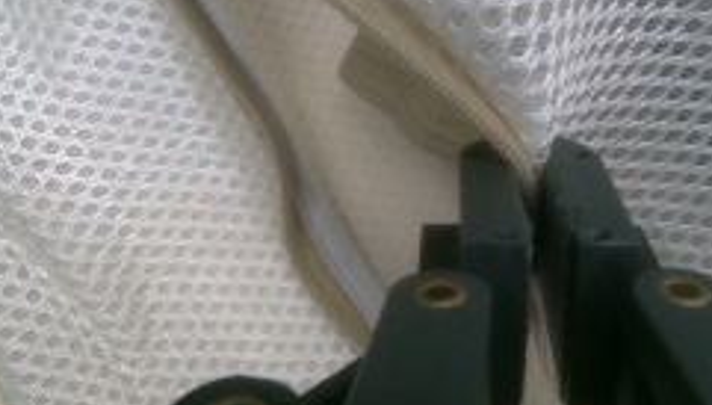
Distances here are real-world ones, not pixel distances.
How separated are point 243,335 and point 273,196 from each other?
2.9cm

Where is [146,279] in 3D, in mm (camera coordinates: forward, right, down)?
(134, -40, 14)

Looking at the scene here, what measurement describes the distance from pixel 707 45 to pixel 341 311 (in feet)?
0.278

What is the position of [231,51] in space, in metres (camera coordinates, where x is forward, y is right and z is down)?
(0.137, -0.025, -0.031)

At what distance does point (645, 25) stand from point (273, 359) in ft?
0.299

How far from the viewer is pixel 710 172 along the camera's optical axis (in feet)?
0.373

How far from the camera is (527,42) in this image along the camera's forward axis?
0.299 ft

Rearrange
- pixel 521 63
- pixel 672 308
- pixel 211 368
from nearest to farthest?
pixel 672 308
pixel 521 63
pixel 211 368

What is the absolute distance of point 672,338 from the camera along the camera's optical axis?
60 millimetres

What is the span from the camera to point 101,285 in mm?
132

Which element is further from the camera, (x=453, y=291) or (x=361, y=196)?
(x=361, y=196)

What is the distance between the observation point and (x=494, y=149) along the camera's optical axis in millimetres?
103

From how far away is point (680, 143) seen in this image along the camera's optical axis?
0.371 feet

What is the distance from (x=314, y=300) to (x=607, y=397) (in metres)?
0.068

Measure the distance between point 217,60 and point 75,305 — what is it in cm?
5.4

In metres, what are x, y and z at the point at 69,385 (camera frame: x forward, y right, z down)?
(0.126, -0.050, 0.032)

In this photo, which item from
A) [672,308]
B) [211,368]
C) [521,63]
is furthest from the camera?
[211,368]

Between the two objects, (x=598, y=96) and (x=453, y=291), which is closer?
(x=453, y=291)

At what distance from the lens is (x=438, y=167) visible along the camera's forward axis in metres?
0.117

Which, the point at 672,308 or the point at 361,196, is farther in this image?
the point at 361,196

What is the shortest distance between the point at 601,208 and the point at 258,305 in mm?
76

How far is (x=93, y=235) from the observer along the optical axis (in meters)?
0.133

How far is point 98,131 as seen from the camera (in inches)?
5.31
